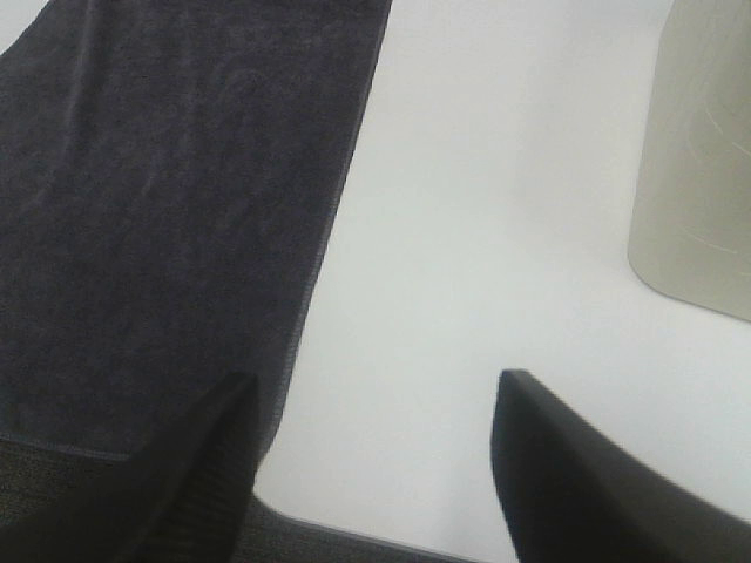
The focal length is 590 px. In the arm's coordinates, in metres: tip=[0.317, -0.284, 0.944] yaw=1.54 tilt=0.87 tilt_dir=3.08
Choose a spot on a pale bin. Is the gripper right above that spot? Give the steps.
Pale bin: at (703, 176)
Going straight down, the gripper lands at: (350, 520)
Gap right in the image ~ 0.178 m
Gap up in the image ~ 0.156 m
Image right, in the arm's axes = (cos(yaw), sin(yaw)) = (cos(1.54), sin(1.54)) = (0.031, 1.000)
Image up, in the arm's axes = (-sin(yaw), cos(yaw)) = (-1.000, 0.031)
Move = gap right * image right + gap up * image up = 0.178 * (0.031, 1.000) + 0.156 * (-1.000, 0.031) = (-0.150, 0.183) m
New position = tip + move = (0.317, -0.284) + (-0.150, 0.183) = (0.167, -0.101) m
Distance to move = sqrt((-0.150)**2 + 0.183**2) = 0.237 m
Lined up (within 0.02 m)? 0.237 >= 0.02, so no
